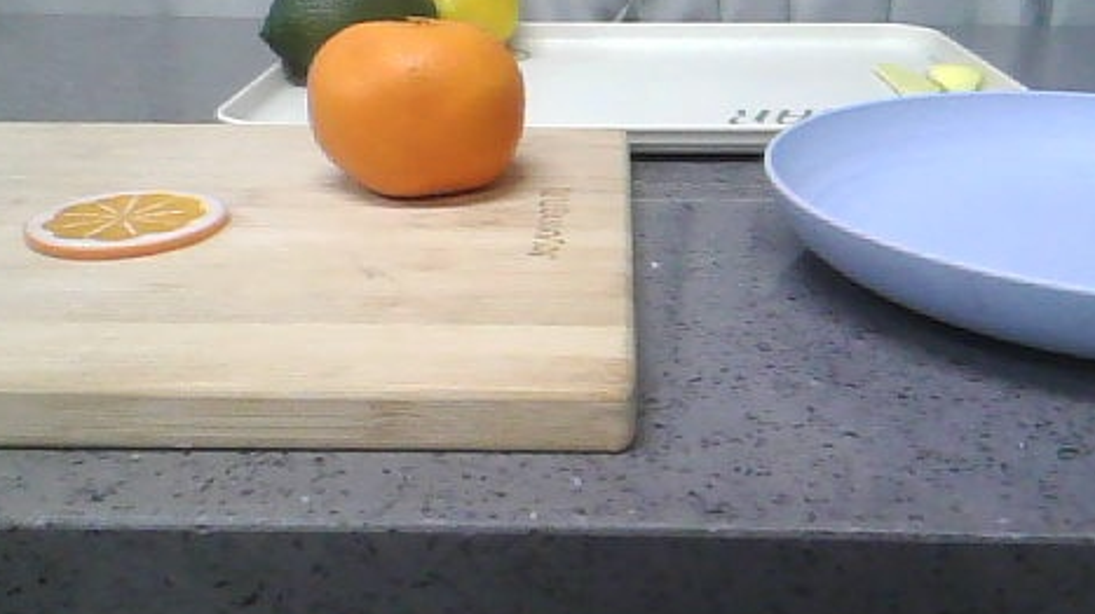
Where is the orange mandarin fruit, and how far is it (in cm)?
(395, 106), 36.7 cm
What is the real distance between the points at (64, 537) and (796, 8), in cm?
69.3
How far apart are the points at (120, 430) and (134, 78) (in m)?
0.67
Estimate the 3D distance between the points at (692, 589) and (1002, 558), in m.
0.07
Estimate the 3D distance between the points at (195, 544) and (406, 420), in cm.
5.3
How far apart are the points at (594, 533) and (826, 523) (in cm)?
4.9
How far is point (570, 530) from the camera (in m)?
0.25
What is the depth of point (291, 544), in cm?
24.7
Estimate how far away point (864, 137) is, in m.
0.45
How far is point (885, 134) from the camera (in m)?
0.46
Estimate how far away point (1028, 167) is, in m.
0.46
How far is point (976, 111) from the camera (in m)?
0.47
